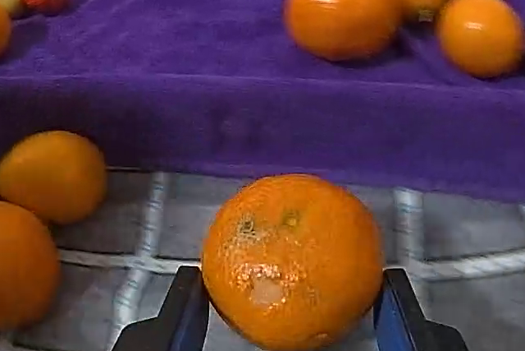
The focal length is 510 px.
Q: Is the width of the large orange near 292,248 above 9.6 cm?
[1] No
[2] Yes
A: [1] No
Q: Tell me the distance from the camera to the big orange near 343,7.
[1] 4.3 cm
[2] 11.1 cm
[3] 17.8 cm
[4] 6.9 cm
A: [3] 17.8 cm
Q: Which one is closer up, the purple towel near 233,89 or the large orange near 292,248?
[1] the purple towel
[2] the large orange
A: [2] the large orange
